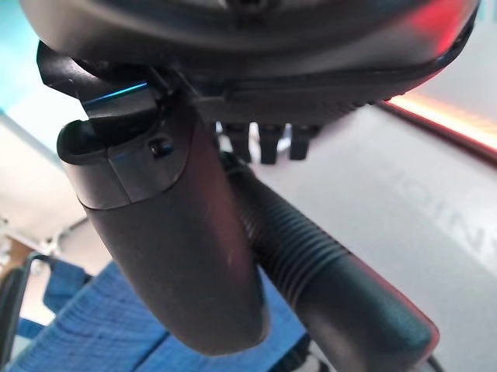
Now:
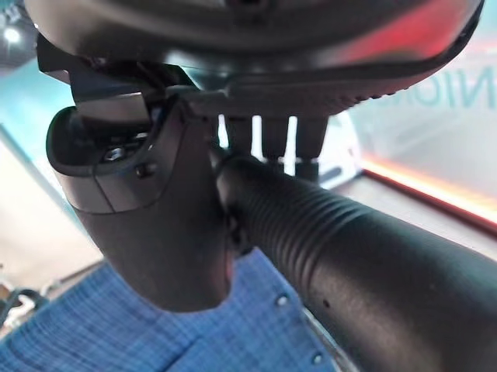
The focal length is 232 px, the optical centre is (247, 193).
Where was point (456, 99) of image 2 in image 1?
hidden
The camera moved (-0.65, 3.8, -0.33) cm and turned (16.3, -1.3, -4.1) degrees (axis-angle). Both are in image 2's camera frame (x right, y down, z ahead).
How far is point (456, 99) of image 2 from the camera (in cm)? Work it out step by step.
Match in image 1: hidden, so can't triangulate
Depth ~ 71.5 cm
